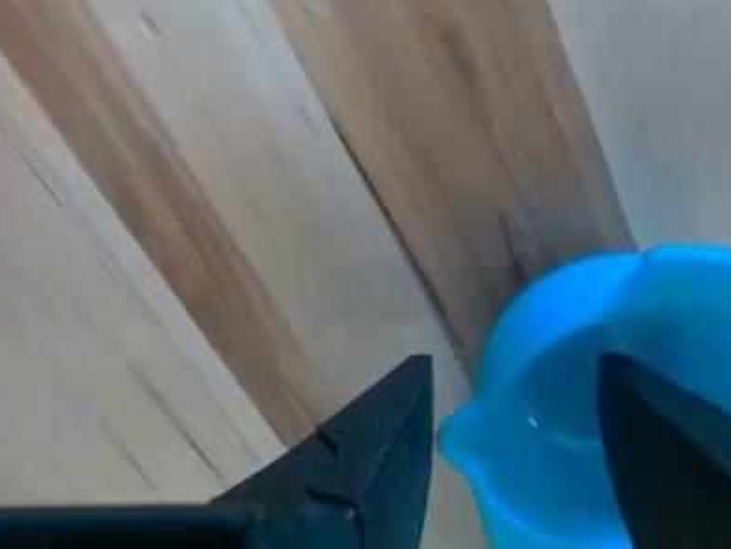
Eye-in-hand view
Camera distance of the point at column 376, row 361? The camera is 13.1 cm from the point at column 376, row 361.
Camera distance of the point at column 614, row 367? The camera is 9.3 cm from the point at column 614, row 367.
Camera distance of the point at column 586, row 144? The camera is 11.1 cm from the point at column 586, row 144.
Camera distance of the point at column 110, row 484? The camera is 14.6 cm from the point at column 110, row 484.
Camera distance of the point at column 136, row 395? The camera is 13.7 cm from the point at column 136, row 395.
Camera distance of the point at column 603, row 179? The camera is 11.3 cm from the point at column 603, row 179.
